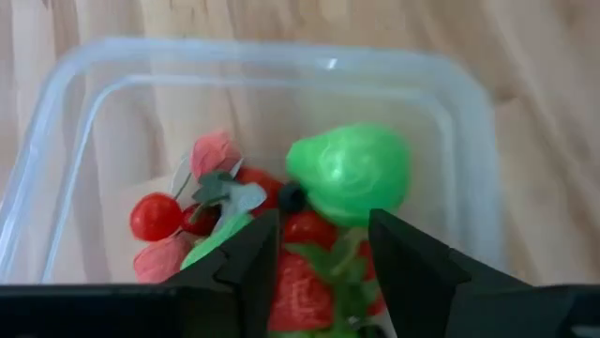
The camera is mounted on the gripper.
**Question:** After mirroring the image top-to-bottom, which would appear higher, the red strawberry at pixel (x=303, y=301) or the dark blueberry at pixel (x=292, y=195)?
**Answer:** the red strawberry

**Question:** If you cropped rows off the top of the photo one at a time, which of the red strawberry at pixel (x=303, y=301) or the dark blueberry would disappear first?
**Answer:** the dark blueberry

